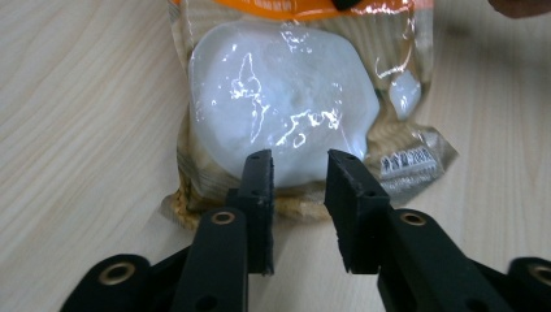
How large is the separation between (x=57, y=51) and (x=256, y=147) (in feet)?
0.45

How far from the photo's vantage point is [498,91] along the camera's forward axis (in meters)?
0.20

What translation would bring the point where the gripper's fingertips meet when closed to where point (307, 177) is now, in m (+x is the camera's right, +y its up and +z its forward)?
(0.004, -0.002, 0.010)

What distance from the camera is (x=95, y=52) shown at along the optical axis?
165 millimetres

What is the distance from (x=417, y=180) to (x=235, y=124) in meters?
0.09

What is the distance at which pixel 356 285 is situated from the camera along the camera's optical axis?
12.7 cm

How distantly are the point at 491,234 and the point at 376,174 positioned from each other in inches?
2.97

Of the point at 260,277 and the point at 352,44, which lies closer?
the point at 260,277

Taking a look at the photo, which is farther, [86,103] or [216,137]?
[86,103]

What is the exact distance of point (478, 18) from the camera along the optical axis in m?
0.23

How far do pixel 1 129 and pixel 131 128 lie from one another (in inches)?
2.35

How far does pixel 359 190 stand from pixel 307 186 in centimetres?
5.1

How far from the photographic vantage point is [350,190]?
7.8 cm

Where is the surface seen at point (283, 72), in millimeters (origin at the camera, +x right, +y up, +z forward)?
(4, 40, 133)

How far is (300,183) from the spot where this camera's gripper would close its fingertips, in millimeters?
11

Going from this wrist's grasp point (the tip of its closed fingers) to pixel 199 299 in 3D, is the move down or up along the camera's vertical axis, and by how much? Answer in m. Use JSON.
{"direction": "down", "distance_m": 0.017}

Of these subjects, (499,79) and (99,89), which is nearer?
(99,89)

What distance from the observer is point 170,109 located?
0.508ft

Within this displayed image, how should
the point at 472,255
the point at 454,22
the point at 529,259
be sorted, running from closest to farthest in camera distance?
1. the point at 529,259
2. the point at 472,255
3. the point at 454,22

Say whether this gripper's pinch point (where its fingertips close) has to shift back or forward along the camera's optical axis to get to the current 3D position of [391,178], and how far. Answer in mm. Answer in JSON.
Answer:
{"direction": "forward", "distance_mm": 21}

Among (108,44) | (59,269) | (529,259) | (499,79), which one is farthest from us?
(499,79)

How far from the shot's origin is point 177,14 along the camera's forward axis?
0.454 feet

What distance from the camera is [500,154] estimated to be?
17.2 cm

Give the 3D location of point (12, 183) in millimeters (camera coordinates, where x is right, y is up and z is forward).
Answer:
(-119, -13, 127)

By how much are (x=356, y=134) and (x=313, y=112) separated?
23mm

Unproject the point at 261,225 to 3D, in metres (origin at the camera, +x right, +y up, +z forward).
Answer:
(-0.004, -0.019, 0.076)

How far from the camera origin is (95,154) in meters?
0.14
